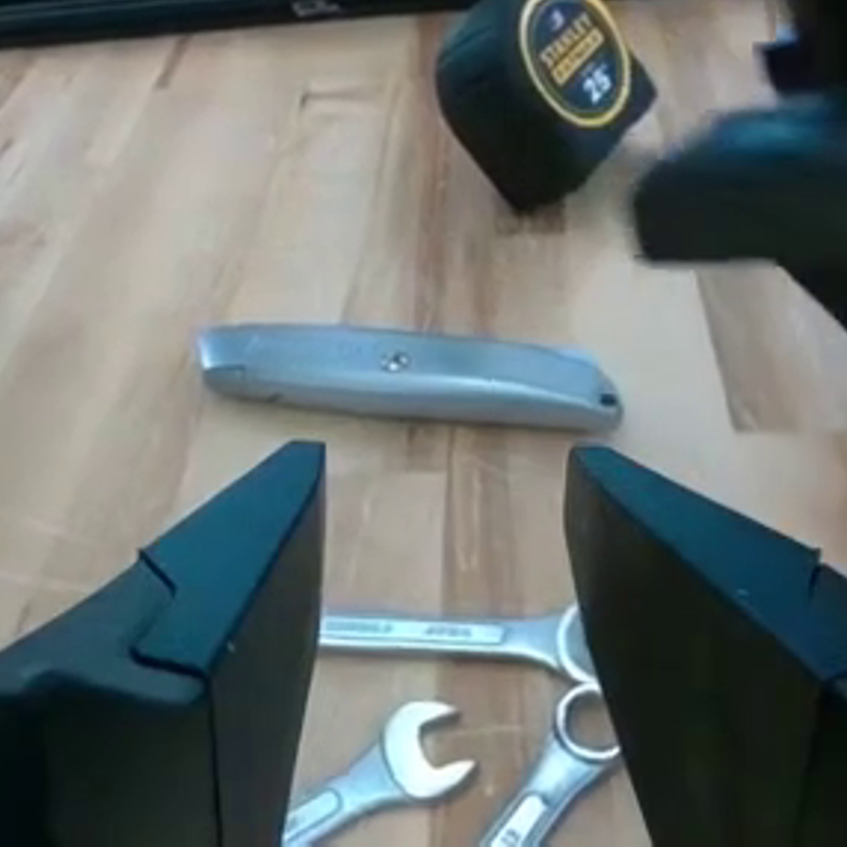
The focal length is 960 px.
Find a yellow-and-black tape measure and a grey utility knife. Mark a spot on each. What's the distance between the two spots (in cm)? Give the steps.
Yellow-and-black tape measure: at (546, 84), depth ~ 36.6 cm
Grey utility knife: at (410, 377), depth ~ 31.6 cm
Gap across the image ~ 12.2 cm
Depth gap = 36.6 - 31.6 = 5.0 cm
Distance = sqrt(gap across the image**2 + depth gap**2) = sqrt(12.2**2 + 5.0**2) = 13.2 cm
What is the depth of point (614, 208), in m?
0.40
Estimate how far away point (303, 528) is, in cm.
8.9
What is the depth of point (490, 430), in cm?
31.7
